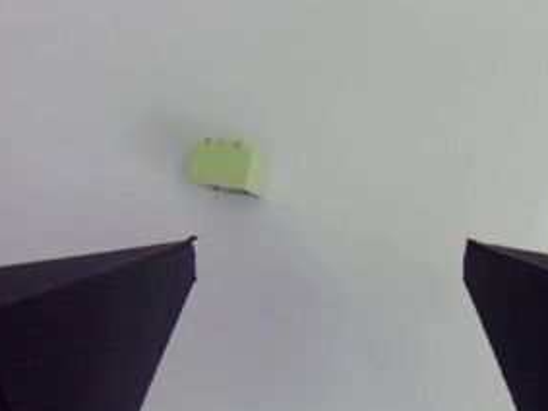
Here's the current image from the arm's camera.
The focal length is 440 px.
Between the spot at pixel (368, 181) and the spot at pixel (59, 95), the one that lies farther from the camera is the spot at pixel (59, 95).
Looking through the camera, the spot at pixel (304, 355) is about 22 cm away.
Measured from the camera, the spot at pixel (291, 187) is 23 cm away.
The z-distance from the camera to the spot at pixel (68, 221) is 26 cm.
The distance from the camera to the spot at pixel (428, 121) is 22 cm.
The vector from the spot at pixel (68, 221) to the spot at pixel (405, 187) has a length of 20 cm.
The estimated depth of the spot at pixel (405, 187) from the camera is 22 cm.
